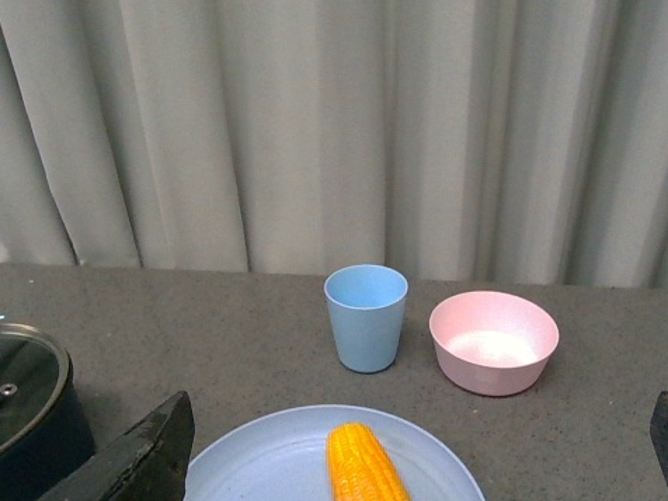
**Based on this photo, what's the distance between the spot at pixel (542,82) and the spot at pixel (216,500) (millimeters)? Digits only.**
513

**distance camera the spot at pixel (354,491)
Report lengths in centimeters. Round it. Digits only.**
36

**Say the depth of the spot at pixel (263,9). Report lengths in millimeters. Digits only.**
577

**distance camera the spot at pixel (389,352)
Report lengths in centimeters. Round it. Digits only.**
53

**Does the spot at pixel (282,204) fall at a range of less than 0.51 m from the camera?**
No.

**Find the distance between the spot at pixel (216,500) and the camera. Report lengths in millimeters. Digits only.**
402

